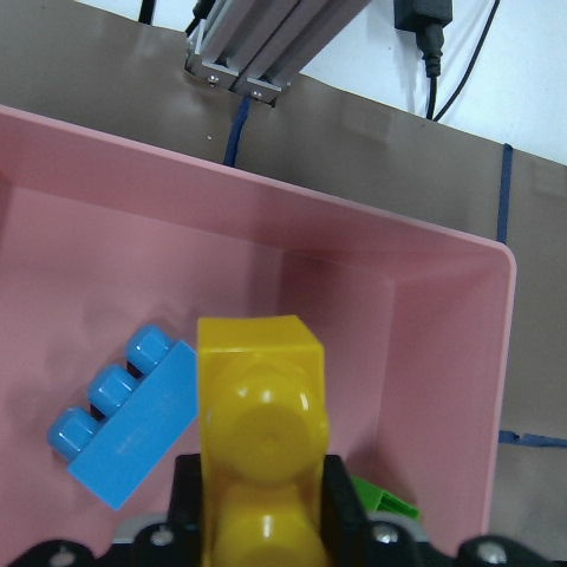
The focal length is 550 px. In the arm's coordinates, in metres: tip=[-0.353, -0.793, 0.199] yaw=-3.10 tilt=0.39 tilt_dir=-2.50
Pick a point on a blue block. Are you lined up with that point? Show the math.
Blue block: at (149, 410)
Where the gripper would land: (264, 482)
Offset right in the picture: about -0.003 m
Offset up in the picture: about 0.003 m
Picture right, in the arm's axes = (cos(yaw), sin(yaw)) = (cos(-3.10), sin(-3.10)) = (-0.999, -0.042)
Picture up, in the arm's axes = (-sin(yaw), cos(yaw)) = (0.042, -0.999)
Move = offset right * picture right + offset up * picture up = -0.003 * (-0.999, -0.042) + 0.003 * (0.042, -0.999) = (0.003, -0.003) m
Target = tip + move = (-0.353, -0.793) + (0.003, -0.003) = (-0.350, -0.796) m
Distance to move = sqrt(0.003^2 + (-0.003)^2) = 0.004 m
Lined up (within 0.02 m)? 0.004 < 0.02, so yes
